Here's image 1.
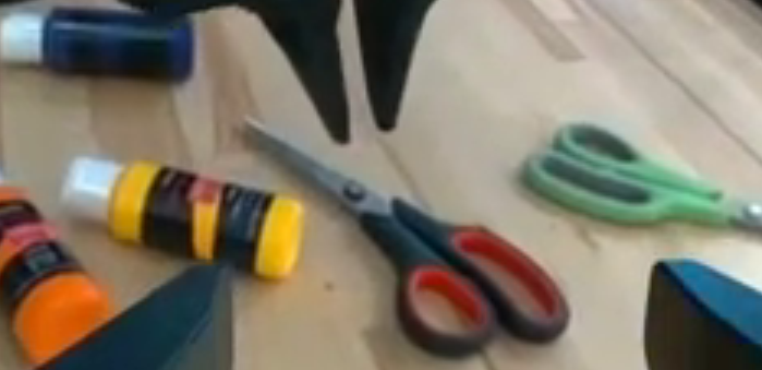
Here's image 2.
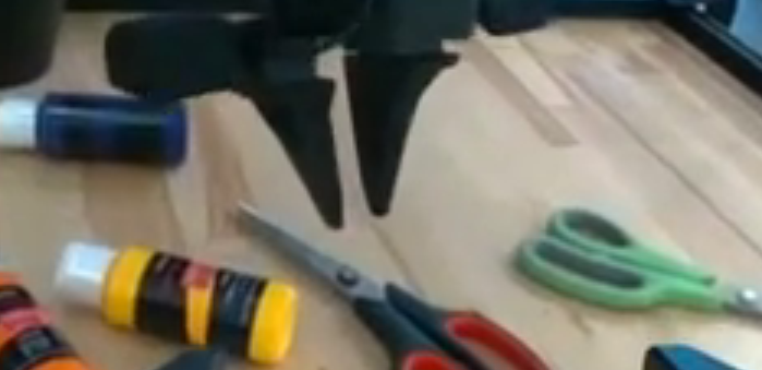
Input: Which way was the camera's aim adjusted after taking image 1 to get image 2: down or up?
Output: up
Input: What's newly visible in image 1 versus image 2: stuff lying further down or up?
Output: down
